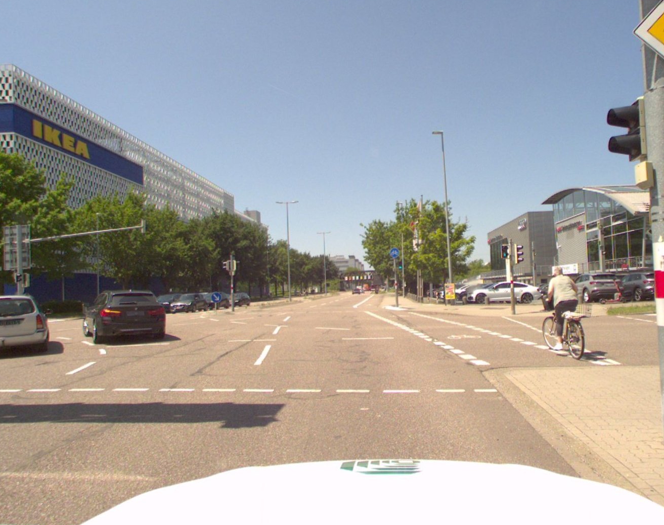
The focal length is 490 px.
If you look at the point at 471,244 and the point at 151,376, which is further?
the point at 471,244

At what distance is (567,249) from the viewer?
184ft

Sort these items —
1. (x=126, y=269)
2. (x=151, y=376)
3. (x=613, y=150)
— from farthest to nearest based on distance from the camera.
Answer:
(x=126, y=269)
(x=151, y=376)
(x=613, y=150)

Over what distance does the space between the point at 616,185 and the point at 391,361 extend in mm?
48867

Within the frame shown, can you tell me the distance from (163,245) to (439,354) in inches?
1977

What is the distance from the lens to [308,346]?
38.9 ft

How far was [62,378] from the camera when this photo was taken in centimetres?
864

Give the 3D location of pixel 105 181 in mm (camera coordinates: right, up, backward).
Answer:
(-35211, 12535, -81297)

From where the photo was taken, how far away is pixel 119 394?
282 inches

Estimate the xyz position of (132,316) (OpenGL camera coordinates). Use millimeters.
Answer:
(-5293, -1447, -13701)

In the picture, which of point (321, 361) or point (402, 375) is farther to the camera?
point (321, 361)

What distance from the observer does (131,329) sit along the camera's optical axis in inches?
533

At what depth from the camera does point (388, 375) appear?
7.81m

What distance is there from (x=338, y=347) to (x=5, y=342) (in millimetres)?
7456

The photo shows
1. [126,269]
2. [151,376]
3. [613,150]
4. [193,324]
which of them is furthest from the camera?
[126,269]

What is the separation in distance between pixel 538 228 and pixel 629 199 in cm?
3052

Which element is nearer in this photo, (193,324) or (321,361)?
(321,361)

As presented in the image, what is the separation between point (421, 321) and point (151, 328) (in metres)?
9.34

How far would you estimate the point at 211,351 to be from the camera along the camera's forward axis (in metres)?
11.5

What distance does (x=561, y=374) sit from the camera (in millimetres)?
7242

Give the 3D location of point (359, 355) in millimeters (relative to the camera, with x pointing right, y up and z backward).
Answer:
(607, -1880, -10045)

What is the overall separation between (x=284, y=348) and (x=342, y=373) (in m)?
3.82

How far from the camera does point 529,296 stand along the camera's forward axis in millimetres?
29544
